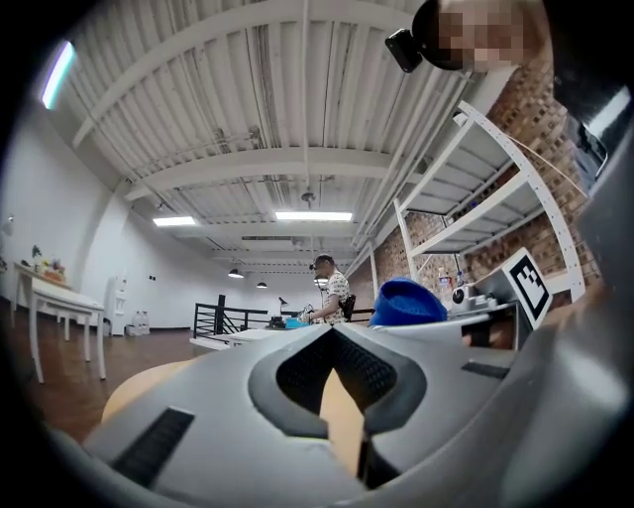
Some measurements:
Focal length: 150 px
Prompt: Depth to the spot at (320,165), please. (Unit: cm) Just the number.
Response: 159.3

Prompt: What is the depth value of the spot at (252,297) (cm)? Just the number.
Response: 402.3

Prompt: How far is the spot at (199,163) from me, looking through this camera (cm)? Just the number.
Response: 152.8

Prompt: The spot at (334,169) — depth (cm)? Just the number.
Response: 164.7

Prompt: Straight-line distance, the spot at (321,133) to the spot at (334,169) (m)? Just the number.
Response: 0.476

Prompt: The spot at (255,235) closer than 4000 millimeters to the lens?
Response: Yes

